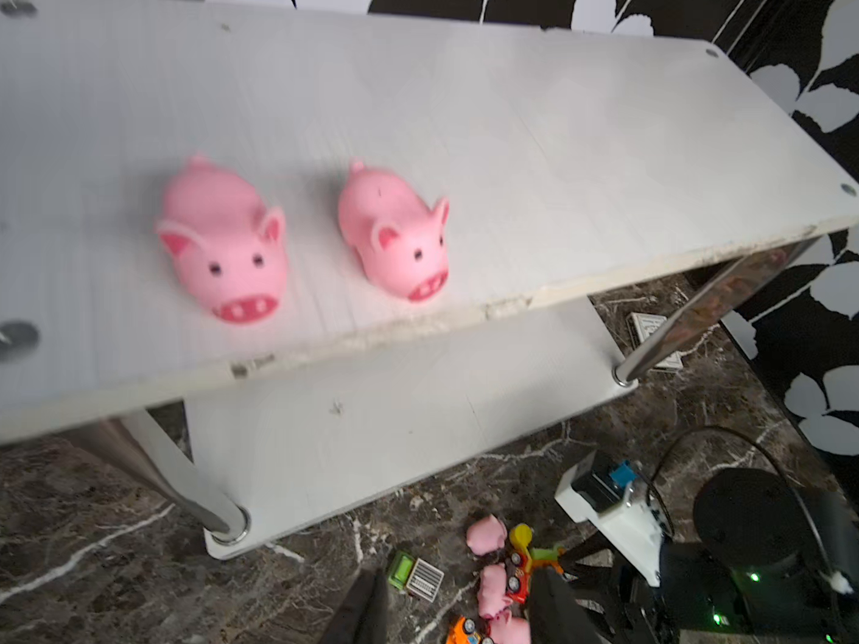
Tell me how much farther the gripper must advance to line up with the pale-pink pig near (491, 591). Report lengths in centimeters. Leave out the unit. 20.1
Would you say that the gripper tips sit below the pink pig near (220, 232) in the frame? yes
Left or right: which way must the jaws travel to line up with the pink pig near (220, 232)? left
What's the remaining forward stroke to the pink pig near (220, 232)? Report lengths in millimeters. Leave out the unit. 53
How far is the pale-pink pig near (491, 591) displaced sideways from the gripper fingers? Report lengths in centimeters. right 3.2
